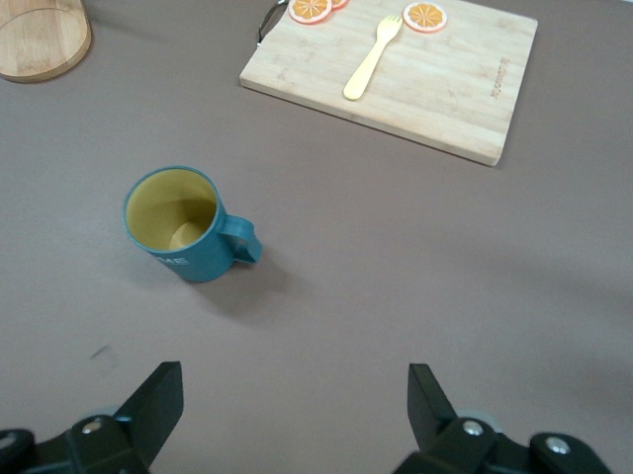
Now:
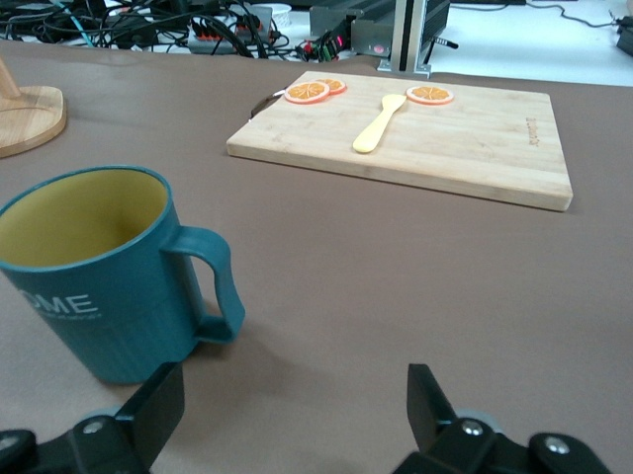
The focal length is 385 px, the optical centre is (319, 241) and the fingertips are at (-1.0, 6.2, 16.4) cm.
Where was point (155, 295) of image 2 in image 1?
[214, 251]
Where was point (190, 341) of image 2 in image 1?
[230, 261]
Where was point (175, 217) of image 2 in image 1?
[222, 210]
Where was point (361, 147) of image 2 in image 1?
[350, 95]
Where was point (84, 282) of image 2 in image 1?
[182, 254]
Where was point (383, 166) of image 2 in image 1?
[365, 115]
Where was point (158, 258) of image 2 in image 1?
[216, 236]
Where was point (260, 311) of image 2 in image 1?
[271, 238]
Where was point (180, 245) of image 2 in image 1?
[228, 230]
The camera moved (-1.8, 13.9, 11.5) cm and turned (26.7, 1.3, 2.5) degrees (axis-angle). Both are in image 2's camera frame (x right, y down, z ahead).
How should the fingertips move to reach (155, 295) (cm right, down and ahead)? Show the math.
Same point in image 1: (214, 251)
Lens distortion: small
With the camera's turn undone = (214, 251) rotated by (-26.7, -1.3, -2.5) degrees = (194, 454)
Shift in y = 454 − 295 = 159 px
Pixels from centre = 454 − 241 = 213 px
Depth = (focal length × move down − pixels from centre × move ahead) ÷ shift = (385 × 13.9 − 213 × 11.5) ÷ 159 = (5351.5 − 2449.5) ÷ 159 = 2902 ÷ 159 = 18.3 cm
Right of the camera = (x − centre x) × depth ÷ focal length = (155 − 319) × 18.3 ÷ 385 = -7.8 cm
Down from the camera = (y − centre y) × depth ÷ focal length = (295 − 241) × 18.3 ÷ 385 = 2.6 cm
Offset = (right, down, depth) − fingertips = (-7.8, 2.6, 18.3) − (-1.0, 6.2, 16.4) = (-6.8, -3.6, 1.9) cm
Between the fingers? no
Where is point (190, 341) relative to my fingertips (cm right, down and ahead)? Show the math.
Same point in image 1: (230, 261)
Lens distortion: small
With the camera's turn undone = (230, 261) rotated by (-26.7, -1.3, -2.5) degrees = (212, 466)
Shift in y = 466 − 341 = 125 px
Pixels from centre = 466 − 241 = 225 px
Depth = (focal length × move down − pixels from centre × move ahead) ÷ shift = (385 × 13.9 − 225 × 11.5) ÷ 125 = (5351.5 − 2587.5) ÷ 125 = 2764 ÷ 125 = 22.1 cm
Right of the camera = (x − centre x) × depth ÷ focal length = (190 − 319) × 22.1 ÷ 385 = -7.4 cm
Down from the camera = (y − centre y) × depth ÷ focal length = (341 − 241) × 22.1 ÷ 385 = 5.7 cm
Offset = (right, down, depth) − fingertips = (-7.4, 5.7, 22.1) − (-1.0, 6.2, 16.4) = (-6.4, -0.5, 5.7) cm
Between the fingers? no
